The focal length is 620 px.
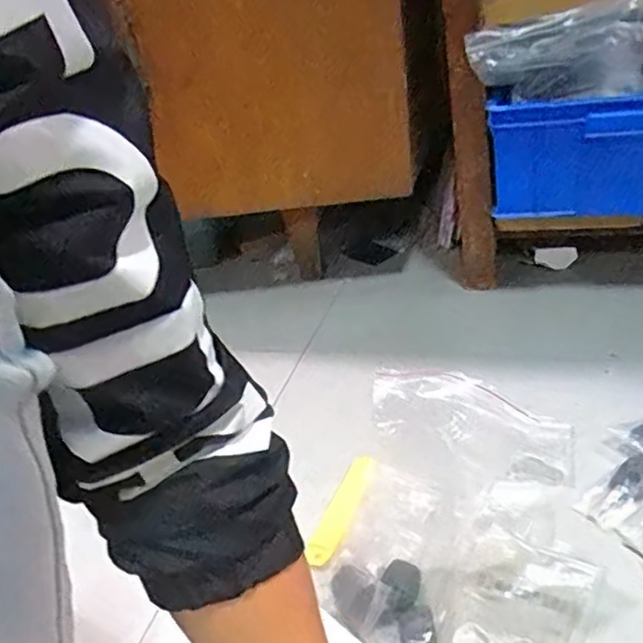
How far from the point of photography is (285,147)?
0.860 meters

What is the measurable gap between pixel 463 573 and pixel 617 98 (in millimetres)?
557

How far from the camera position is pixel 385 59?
767mm

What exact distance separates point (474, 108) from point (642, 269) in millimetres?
427

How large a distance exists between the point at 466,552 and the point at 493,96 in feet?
1.795

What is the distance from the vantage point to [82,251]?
7.61 inches

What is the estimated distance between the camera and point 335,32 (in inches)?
30.72

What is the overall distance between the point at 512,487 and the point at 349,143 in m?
0.479

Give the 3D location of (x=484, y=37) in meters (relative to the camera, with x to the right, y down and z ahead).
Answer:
(0.193, -0.336, 0.742)

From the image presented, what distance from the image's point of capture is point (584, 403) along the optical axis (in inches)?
26.08

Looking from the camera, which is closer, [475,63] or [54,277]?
[54,277]

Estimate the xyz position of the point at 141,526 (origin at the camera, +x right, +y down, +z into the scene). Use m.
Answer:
(-0.073, 0.083, 0.256)

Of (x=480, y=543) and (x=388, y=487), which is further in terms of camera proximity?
(x=388, y=487)

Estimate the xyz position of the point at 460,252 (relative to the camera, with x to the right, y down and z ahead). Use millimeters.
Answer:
(217, -107, 966)

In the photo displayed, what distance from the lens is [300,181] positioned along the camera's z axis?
2.886 ft

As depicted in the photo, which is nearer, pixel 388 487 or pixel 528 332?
pixel 388 487

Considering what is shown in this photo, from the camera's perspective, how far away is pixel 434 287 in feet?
3.081

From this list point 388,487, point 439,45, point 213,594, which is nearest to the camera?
point 213,594

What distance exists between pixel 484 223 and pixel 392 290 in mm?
170

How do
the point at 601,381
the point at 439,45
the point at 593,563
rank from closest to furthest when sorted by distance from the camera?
the point at 593,563, the point at 601,381, the point at 439,45

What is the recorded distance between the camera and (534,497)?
556 millimetres

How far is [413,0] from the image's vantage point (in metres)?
0.777

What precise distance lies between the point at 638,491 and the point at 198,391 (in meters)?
0.467
